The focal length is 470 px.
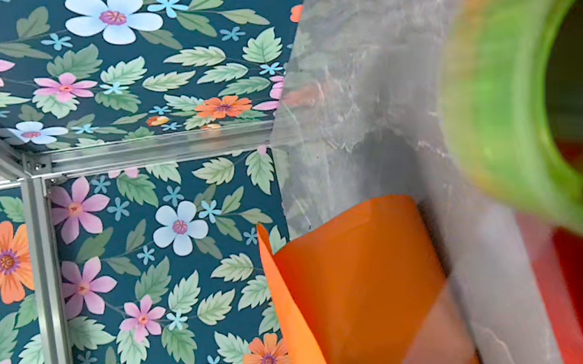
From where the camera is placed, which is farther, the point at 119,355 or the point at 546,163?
the point at 119,355

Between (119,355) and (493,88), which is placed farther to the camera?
(119,355)

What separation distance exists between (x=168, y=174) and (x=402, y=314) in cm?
68.6

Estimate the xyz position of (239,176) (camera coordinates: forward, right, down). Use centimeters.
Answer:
(86.7, -8.5, -0.6)

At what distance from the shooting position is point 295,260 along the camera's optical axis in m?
0.246

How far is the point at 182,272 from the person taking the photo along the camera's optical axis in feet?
2.688

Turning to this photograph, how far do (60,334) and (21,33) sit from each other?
437 mm

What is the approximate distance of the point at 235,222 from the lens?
2.786 ft

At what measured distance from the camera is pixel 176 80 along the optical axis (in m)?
0.638

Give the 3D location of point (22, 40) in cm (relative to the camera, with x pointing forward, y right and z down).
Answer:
(51.2, -26.5, -13.0)

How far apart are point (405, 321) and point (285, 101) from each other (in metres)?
0.423

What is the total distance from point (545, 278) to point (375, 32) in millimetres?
231

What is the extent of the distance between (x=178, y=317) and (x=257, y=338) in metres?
0.138

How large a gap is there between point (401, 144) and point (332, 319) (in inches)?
4.38

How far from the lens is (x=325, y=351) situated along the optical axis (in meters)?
0.216

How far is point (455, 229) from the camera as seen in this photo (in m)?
0.229

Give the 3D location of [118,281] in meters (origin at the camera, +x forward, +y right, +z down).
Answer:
(0.802, -0.281, 0.158)

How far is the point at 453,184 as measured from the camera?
0.736 ft

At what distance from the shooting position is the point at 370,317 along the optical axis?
22.1cm

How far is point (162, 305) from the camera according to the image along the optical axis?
0.803 m
